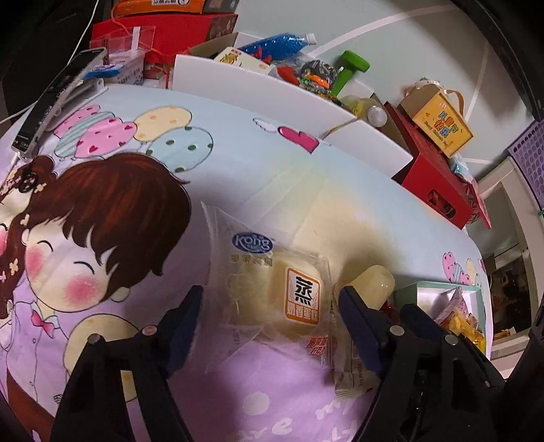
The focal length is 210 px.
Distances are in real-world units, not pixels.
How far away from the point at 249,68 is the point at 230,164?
0.871 feet

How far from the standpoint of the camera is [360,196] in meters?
0.23

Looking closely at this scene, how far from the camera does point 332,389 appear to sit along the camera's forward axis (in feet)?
0.41

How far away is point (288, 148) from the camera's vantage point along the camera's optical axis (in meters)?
0.21

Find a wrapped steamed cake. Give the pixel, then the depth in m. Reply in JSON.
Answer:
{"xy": [272, 299], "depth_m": 0.092}

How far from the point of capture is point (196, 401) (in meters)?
0.09

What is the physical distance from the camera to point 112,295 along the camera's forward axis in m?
0.10

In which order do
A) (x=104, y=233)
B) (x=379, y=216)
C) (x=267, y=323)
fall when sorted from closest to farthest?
1. (x=267, y=323)
2. (x=104, y=233)
3. (x=379, y=216)

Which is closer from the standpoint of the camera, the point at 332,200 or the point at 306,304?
the point at 306,304

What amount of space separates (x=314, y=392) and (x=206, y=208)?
0.517 ft

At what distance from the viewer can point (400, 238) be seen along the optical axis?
22.9 cm

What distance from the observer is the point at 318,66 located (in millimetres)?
361

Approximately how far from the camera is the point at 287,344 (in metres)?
0.10

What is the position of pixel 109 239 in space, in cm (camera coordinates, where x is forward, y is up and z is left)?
(11.2, -0.4, 11.1)

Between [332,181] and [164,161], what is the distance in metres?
0.17

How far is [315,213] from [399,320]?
0.13 m

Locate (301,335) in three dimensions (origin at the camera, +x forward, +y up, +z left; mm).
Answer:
(98, -52, -16)

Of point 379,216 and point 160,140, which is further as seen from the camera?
point 379,216

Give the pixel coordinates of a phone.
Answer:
(58, 99)
